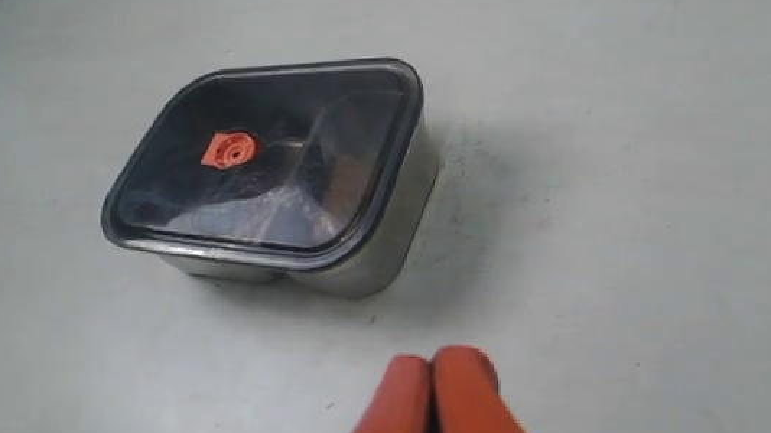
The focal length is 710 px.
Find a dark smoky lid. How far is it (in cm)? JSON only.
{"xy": [267, 152], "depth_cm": 46.7}
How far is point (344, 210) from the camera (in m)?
0.409
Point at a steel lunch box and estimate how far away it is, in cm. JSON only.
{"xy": [387, 237], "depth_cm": 42.6}
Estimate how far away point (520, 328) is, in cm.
40.9
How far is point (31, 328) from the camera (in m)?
0.559
